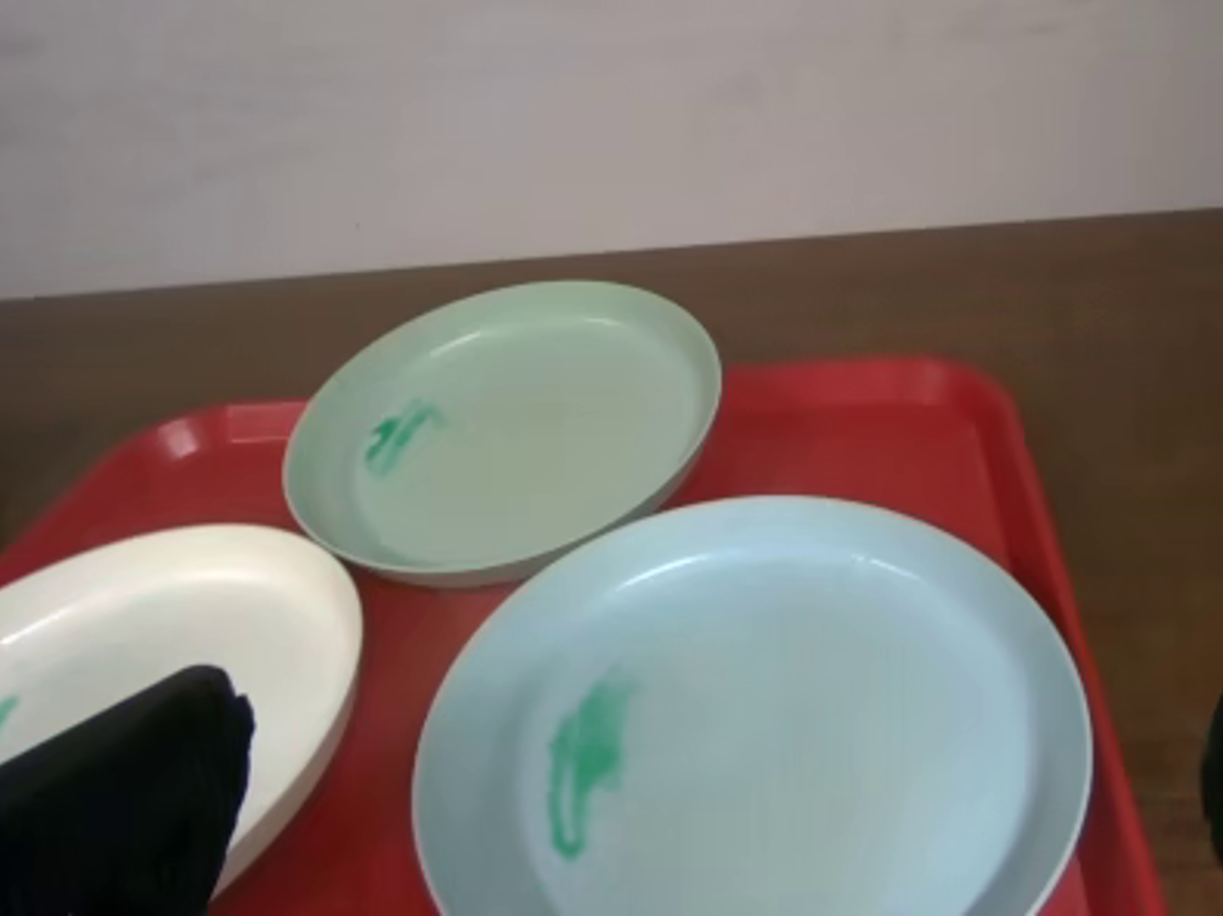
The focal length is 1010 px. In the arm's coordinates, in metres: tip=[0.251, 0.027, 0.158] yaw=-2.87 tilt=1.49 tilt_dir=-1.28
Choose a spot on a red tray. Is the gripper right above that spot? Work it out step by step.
Red tray: at (992, 425)
Spot straight below the gripper: below the image
Error right in the image: about 0.085 m
Error up in the image: about 0.271 m
Image right, in the arm's axes = (cos(yaw), sin(yaw)) = (cos(-2.87), sin(-2.87)) = (-0.963, -0.268)
Image up, in the arm's axes = (-sin(yaw), cos(yaw)) = (0.268, -0.963)
Move = error right * image right + error up * image up = 0.085 * (-0.963, -0.268) + 0.271 * (0.268, -0.963) = (-0.009, -0.284) m
New position = tip + move = (0.251, 0.027) + (-0.009, -0.284) = (0.242, -0.257) m
Length of the move = sqrt((-0.009)^2 + (-0.284)^2) = 0.284 m
Lined up (within 0.02 m)? 0.284 >= 0.02, so no
